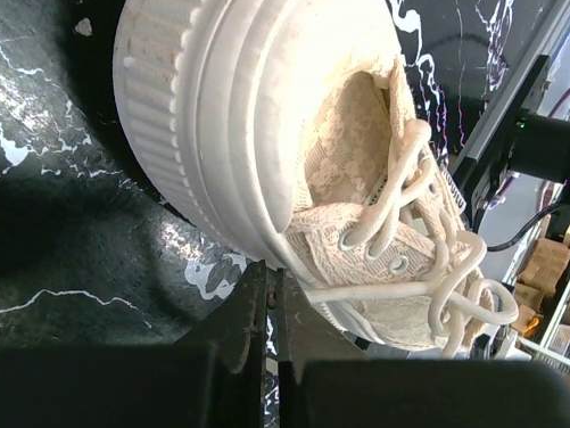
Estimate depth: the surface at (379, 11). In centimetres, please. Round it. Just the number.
13
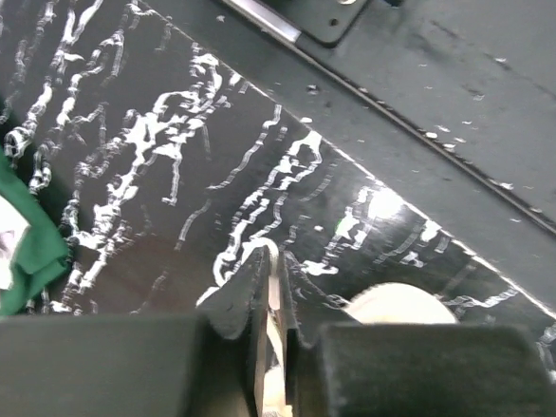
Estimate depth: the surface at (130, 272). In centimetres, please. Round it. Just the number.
34
